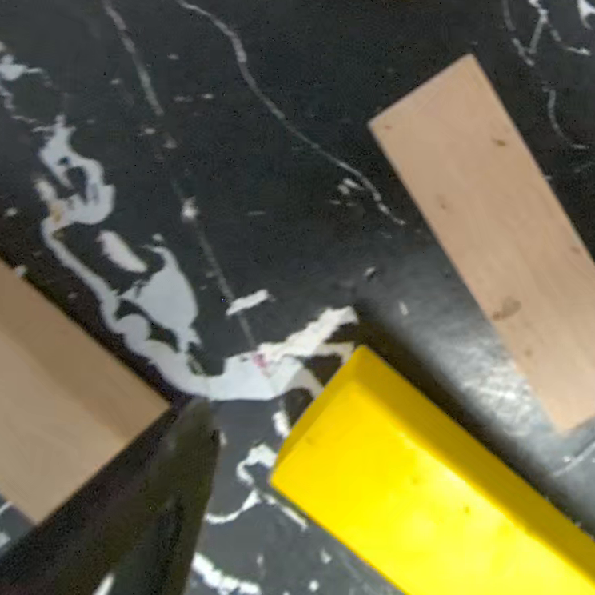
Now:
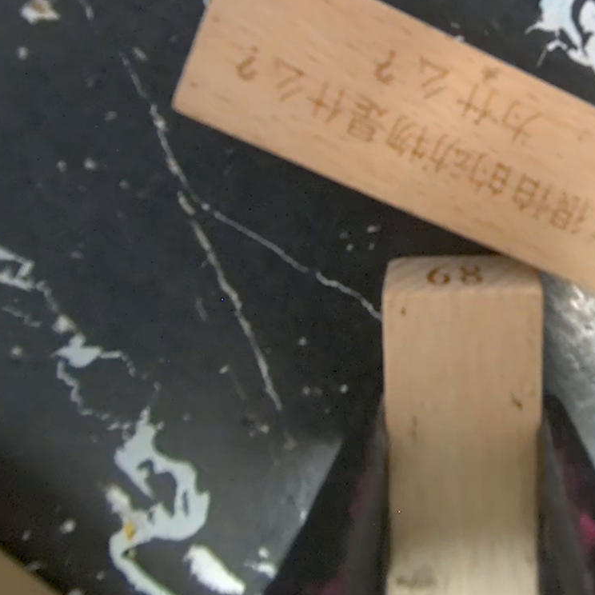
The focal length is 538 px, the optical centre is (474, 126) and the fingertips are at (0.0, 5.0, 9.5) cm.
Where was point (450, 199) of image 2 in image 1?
out of view
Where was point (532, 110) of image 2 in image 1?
out of view
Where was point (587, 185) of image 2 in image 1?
out of view
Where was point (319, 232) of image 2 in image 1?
out of view
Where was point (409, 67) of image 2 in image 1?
out of view
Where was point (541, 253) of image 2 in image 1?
out of view
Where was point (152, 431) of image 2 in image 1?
[67, 133]
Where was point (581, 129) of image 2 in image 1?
out of view
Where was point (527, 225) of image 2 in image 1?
out of view
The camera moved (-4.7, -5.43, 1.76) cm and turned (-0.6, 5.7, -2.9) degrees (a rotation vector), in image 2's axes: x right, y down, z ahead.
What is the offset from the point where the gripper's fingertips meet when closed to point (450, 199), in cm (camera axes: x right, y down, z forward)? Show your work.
Same point in image 1: out of view, so can't triangulate
Depth ≈ 7.9 cm
Right of the camera = (x - centre x) × depth / focal length = (450 - 474) × 7.9 / 538 = -0.4 cm
Down from the camera = (y - centre y) × depth / focal length = (199 - 126) × 7.9 / 538 = 1.1 cm
Offset = (right, down, depth) - fingertips = (-0.4, 1.1, 7.9) - (0.0, 5.0, 9.5) = (-0.4, -3.9, -1.6) cm
Between the fingers? no
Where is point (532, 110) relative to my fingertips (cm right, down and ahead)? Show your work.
Same point in image 1: out of view, so can't triangulate
Depth ≈ 7.8 cm
Right of the camera = (x - centre x) × depth / focal length = (532 - 474) × 7.8 / 538 = 0.8 cm
Down from the camera = (y - centre y) × depth / focal length = (110 - 126) × 7.8 / 538 = -0.2 cm
Offset = (right, down, depth) - fingertips = (0.8, -0.2, 7.8) - (0.0, 5.0, 9.5) = (0.8, -5.2, -1.7) cm
Between the fingers? no
